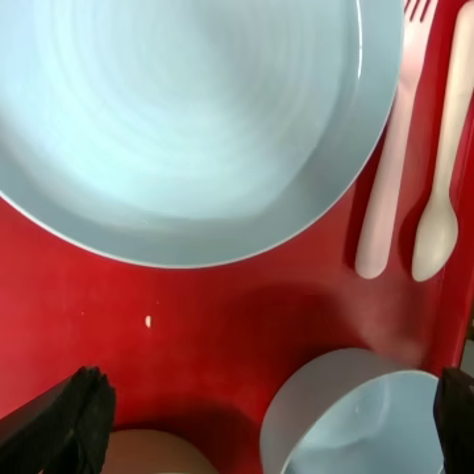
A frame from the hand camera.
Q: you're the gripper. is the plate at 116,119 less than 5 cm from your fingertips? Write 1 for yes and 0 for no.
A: 0
